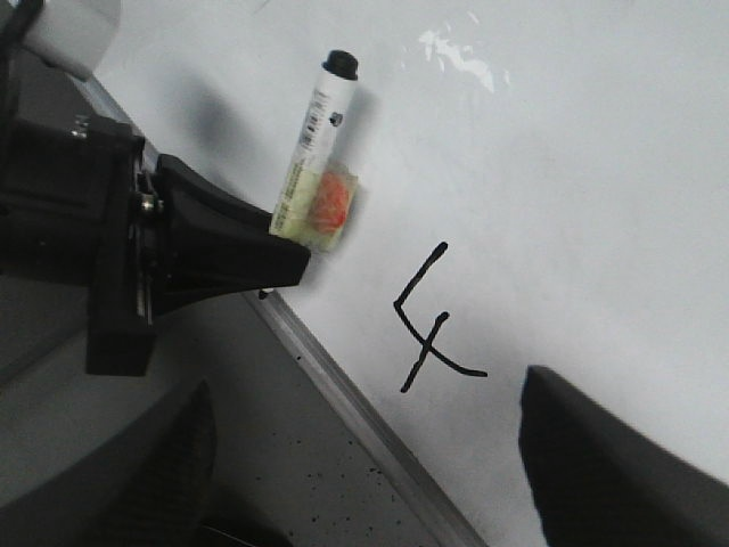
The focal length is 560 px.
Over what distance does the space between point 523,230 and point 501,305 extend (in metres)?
0.034

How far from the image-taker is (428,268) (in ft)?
0.849

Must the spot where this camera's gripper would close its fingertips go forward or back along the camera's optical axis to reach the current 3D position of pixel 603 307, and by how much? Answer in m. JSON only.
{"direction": "forward", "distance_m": 0.094}

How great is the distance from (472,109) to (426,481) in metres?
0.175

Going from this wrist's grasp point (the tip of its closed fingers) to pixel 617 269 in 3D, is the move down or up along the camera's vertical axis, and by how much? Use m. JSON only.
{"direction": "up", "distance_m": 0.029}

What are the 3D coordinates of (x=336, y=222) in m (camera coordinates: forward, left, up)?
(0.267, 0.016, 0.019)

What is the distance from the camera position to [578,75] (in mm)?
206

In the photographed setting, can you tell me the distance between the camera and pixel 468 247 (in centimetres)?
24.4

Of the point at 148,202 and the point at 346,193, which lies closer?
the point at 148,202

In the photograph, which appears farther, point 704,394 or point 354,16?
point 354,16

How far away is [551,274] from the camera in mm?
223

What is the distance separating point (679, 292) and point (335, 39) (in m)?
0.191

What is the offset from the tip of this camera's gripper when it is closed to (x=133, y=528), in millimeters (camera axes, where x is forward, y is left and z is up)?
(-39, 33, -5)

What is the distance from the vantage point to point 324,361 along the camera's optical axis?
0.307 meters

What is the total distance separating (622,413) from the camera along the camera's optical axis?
21.2 cm

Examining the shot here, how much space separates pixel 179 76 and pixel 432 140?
0.203 metres

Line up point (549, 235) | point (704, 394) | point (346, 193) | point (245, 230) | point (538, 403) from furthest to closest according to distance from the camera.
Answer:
point (346, 193) → point (245, 230) → point (549, 235) → point (704, 394) → point (538, 403)

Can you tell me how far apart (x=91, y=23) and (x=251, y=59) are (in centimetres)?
14.4

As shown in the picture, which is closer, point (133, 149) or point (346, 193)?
point (133, 149)

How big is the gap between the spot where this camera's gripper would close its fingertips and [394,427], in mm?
173

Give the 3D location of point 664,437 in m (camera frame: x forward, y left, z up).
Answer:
(0.204, -0.107, -0.064)

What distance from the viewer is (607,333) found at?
21.2cm

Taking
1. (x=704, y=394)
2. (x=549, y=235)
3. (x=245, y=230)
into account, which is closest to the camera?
(x=704, y=394)

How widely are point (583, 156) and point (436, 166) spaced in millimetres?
64

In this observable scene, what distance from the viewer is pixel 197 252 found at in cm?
22.9

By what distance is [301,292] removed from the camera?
0.314 meters

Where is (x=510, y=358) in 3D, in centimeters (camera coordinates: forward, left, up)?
(23.9, -6.1, -4.1)
